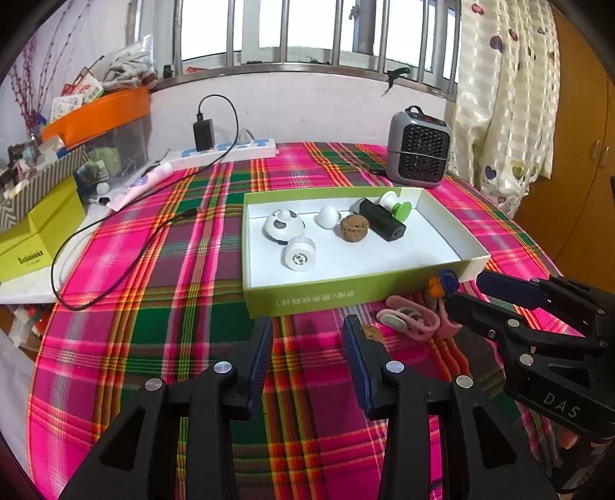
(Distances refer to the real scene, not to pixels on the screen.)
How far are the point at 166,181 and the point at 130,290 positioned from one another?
11.04 inches

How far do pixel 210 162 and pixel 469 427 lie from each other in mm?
522

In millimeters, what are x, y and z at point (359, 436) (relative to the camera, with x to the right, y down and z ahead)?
(32, 109, 116)

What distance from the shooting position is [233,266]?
22.0 cm

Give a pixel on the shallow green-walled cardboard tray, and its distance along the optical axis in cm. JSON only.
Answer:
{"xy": [346, 294], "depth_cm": 17.7}

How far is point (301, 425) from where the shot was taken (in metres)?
0.121

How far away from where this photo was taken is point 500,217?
0.343 m

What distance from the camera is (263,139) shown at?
18.84 inches

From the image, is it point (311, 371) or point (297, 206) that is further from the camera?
point (297, 206)

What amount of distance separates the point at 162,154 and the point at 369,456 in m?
0.746

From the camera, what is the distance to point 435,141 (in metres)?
0.318

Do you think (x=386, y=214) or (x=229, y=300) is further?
(x=386, y=214)

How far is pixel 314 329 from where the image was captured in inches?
6.91

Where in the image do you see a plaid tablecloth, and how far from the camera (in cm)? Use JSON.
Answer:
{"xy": [153, 330], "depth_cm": 16.2}

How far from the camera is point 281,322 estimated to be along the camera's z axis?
17.9cm

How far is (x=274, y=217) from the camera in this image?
242 mm

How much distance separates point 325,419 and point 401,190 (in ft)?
0.926

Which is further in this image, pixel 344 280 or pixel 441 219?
pixel 441 219

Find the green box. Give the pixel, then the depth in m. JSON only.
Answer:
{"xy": [307, 298], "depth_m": 0.169}

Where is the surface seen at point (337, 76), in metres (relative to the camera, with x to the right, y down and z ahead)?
(0.080, -0.493, 0.488)
